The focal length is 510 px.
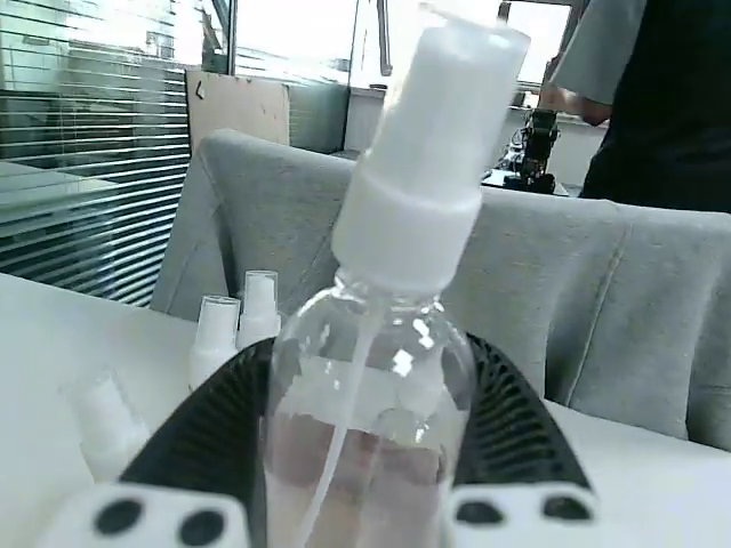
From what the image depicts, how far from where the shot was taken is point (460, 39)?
77mm

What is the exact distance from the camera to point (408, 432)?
95 mm

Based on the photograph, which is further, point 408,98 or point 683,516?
point 683,516

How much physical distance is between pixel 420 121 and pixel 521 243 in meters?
0.35

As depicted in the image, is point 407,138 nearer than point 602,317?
Yes

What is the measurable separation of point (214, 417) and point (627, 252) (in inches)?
14.43

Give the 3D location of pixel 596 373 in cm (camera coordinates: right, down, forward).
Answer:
(18.6, 8.4, 43.7)

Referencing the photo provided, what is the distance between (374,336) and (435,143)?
0.04 metres

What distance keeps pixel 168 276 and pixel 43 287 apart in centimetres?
19.0

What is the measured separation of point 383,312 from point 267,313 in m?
0.19

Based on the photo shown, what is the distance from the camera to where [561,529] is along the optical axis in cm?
7.1

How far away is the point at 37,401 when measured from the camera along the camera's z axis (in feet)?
1.32

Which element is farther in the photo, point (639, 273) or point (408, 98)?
point (639, 273)

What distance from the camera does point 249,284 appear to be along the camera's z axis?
0.28 m

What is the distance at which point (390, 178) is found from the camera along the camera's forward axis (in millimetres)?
85

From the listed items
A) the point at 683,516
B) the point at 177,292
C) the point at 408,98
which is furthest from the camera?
the point at 177,292

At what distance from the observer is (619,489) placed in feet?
1.23

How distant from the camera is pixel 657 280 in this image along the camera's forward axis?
39.1 cm

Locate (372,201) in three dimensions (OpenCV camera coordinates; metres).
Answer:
(-0.001, -0.012, 0.087)

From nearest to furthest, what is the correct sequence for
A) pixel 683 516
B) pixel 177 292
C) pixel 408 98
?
pixel 408 98 < pixel 683 516 < pixel 177 292

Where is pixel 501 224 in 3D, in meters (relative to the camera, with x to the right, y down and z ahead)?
(0.101, -0.041, 0.416)

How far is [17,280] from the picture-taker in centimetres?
60.0

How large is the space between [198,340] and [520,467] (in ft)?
0.62
